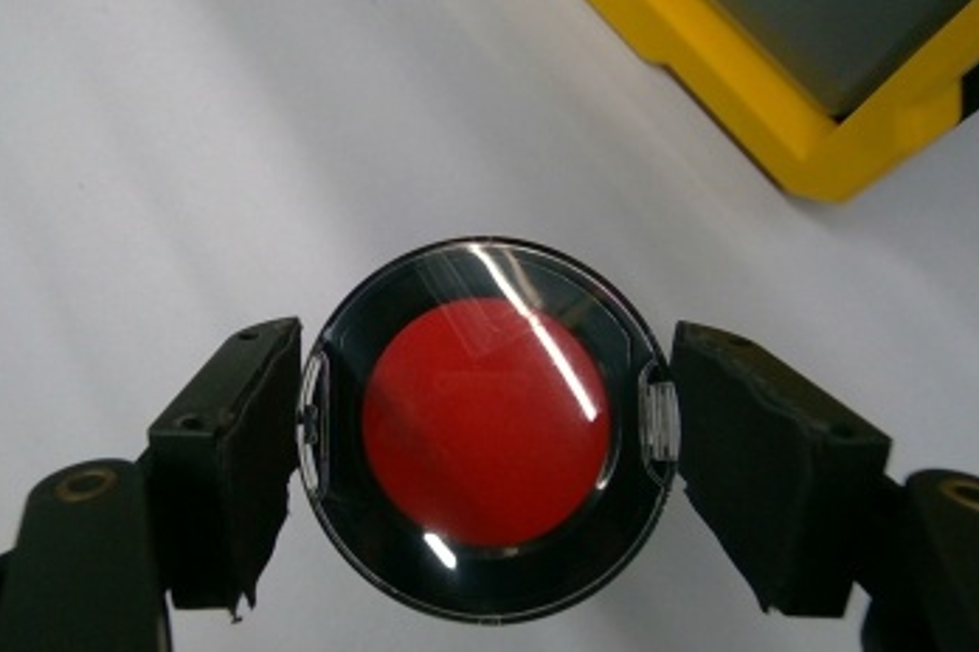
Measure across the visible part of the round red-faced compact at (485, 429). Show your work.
Actual span: about 5.1 cm
Opposite edges: (303, 418), (673, 442)
Span in the image = sqrt((673 - 303)^2 + (442 - 418)^2) = 371 px
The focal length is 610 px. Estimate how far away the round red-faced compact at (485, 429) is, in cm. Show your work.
Distance = focal length * actual span / span in the image = 610 * 5.1 / 371 = 8.4 cm
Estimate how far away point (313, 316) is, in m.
0.198
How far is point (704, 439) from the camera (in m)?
0.083
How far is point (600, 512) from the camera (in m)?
0.082
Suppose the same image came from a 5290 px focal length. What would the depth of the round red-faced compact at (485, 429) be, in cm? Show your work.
Distance = focal length * actual span / span in the image = 5290 * 5.1 / 371 = 72.7 cm
